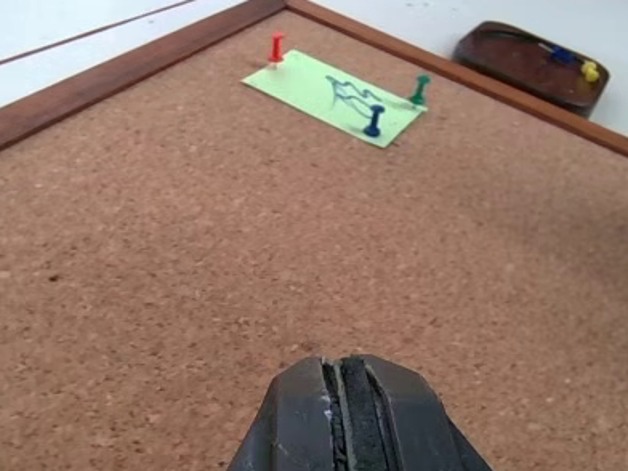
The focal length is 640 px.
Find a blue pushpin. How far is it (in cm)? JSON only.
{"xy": [372, 130], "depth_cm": 26.7}
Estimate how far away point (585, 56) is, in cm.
39.7
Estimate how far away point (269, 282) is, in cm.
19.3
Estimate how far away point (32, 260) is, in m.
0.179
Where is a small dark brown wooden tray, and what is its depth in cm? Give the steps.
Position in the image: (500, 50)
Opposite edges: (468, 35), (601, 93)
Apparent span = √((601 - 468)² + (93 - 35)²) = 145 px
Real span ≈ 8.5 cm
Depth = focal length · real span / apparent span = 640 · 8.5 / 145 = 37.5 cm
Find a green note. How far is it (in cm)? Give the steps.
Position in the image: (316, 87)
Opposite edges: (265, 67), (405, 128)
Apparent span = √((405 - 265)² + (128 - 67)²) = 153 px
Real span ≈ 7.1 cm
Depth = focal length · real span / apparent span = 640 · 7.1 / 153 = 29.7 cm
